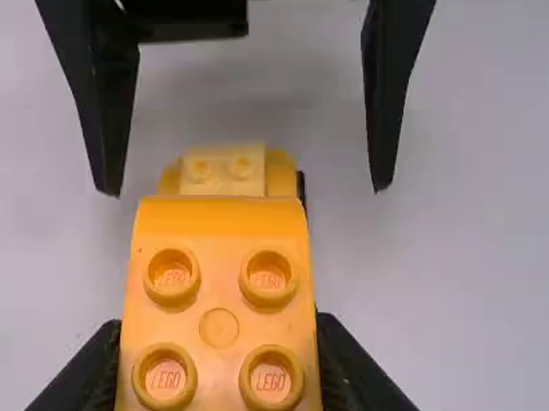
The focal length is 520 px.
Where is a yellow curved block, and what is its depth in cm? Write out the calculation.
Position in the image: (219, 388)
Edge pixels: (126, 308), (314, 308)
Size in the image = 314 − 126 = 188 px
Real size ≈ 3.1 cm
Depth = focal length × real size ÷ size in the image = 520 × 3.1 ÷ 188 = 8.6 cm
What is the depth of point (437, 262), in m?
0.205
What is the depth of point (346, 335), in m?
0.083
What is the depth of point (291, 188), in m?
0.195
